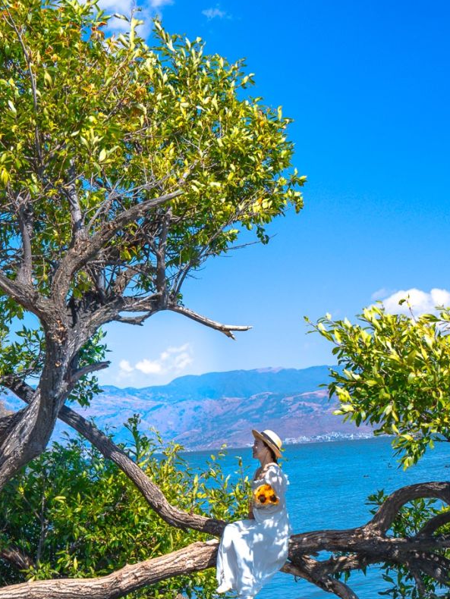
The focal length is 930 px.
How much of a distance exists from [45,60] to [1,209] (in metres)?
2.29

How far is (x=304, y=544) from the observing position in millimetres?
14957

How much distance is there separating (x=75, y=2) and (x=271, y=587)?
2441cm

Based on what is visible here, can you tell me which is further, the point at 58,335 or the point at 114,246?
the point at 114,246

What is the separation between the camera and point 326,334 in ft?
44.5

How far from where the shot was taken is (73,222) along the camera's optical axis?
14.1 m

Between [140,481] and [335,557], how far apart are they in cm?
364

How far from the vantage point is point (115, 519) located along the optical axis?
1868 centimetres

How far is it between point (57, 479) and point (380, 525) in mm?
7554

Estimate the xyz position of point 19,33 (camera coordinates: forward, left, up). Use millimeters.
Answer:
(13141, 2763, 3571)

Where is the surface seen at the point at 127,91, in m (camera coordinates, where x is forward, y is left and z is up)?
(14.58, 1.46, 3.14)

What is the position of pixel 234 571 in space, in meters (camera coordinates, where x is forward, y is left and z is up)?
(13.68, -0.14, -4.08)

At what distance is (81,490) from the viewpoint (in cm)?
1889

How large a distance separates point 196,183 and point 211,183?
0.90ft

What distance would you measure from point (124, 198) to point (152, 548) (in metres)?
7.51

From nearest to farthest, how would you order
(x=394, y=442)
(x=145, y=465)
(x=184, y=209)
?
(x=394, y=442) → (x=184, y=209) → (x=145, y=465)

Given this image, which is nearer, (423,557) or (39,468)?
(423,557)

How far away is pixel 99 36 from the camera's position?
15.1 meters

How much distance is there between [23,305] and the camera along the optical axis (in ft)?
43.1

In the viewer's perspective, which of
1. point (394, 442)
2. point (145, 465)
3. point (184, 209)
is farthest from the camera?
point (145, 465)

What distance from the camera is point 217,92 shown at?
55.3 feet

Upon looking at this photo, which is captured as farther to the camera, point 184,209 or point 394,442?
point 184,209

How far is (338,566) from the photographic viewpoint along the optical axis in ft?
51.4
